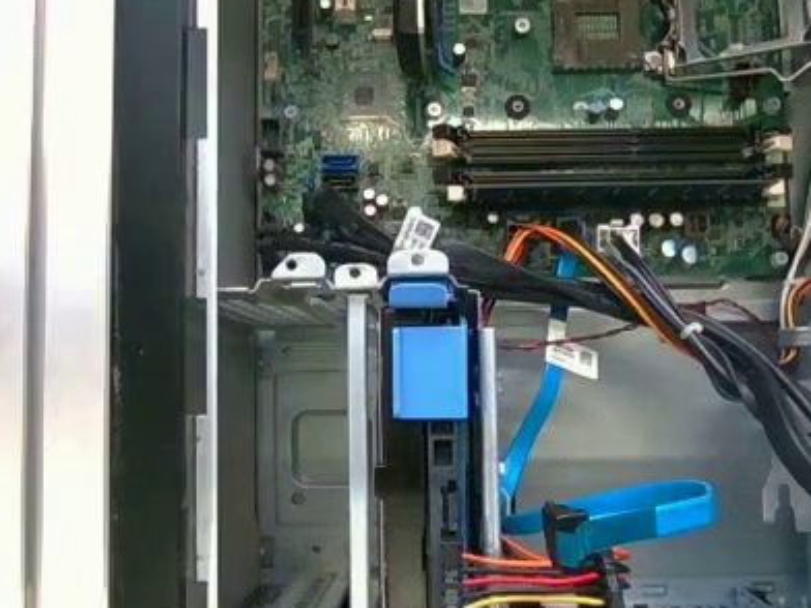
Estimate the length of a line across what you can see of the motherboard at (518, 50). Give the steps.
Actual size: about 24.6 cm
Endpoints: (263, 47), (805, 54)
Apparent size = sqrt((805 - 263)^2 + (54 - 47)^2) = 542 px
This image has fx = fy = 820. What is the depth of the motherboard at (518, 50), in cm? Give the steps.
Distance = focal length * actual size / apparent size = 820 * 24.6 / 542 = 37.2 cm
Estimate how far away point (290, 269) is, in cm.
23.7
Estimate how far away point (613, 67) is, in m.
0.381
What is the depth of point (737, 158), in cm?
37.1
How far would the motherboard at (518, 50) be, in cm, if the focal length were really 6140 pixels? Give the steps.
Distance = focal length * actual size / apparent size = 6140 * 24.6 / 542 = 278.7 cm
